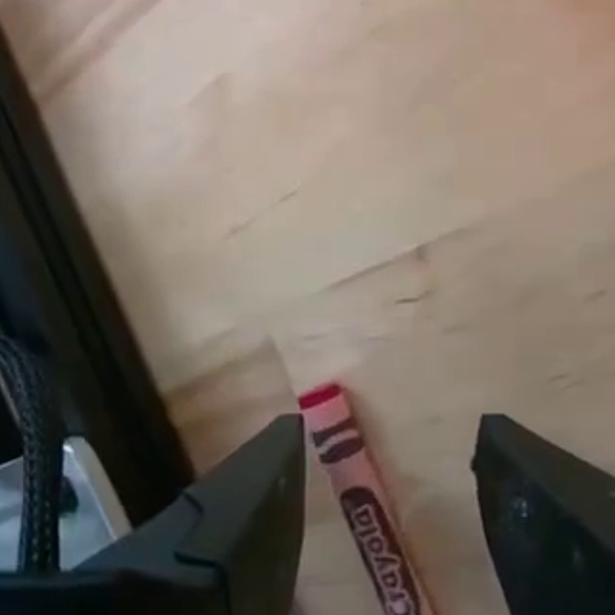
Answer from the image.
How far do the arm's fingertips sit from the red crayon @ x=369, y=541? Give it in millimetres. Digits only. 22
